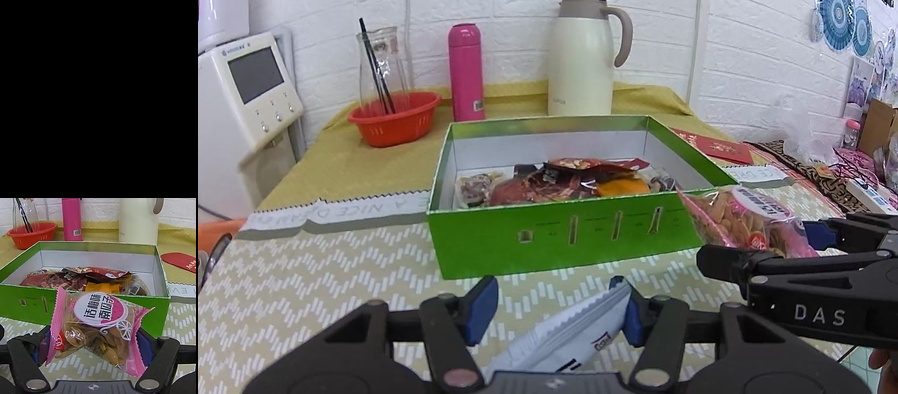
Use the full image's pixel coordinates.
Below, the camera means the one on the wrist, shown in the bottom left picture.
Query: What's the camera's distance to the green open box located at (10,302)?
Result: 0.28 m
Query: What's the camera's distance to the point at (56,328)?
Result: 0.12 m
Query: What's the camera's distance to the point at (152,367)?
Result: 0.07 m
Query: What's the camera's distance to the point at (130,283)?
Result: 0.32 m
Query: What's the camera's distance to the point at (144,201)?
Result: 0.51 m
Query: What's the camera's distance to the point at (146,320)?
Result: 0.25 m
